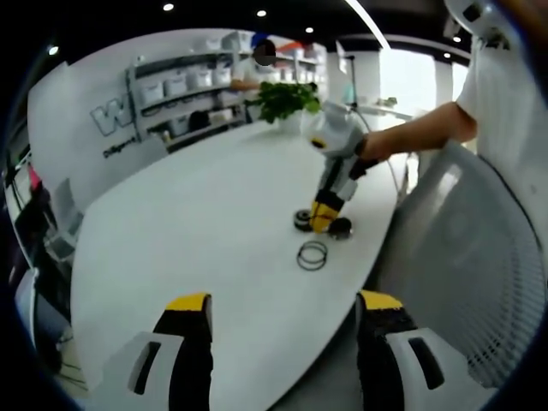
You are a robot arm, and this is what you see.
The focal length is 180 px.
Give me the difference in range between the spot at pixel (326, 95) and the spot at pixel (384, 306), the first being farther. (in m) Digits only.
3.71
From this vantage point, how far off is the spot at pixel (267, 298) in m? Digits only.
0.22
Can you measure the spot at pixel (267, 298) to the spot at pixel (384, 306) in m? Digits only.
0.17
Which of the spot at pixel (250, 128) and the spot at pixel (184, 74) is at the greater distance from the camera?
spot at pixel (184, 74)
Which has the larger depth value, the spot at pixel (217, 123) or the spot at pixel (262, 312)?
spot at pixel (217, 123)
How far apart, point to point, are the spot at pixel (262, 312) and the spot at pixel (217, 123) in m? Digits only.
2.53
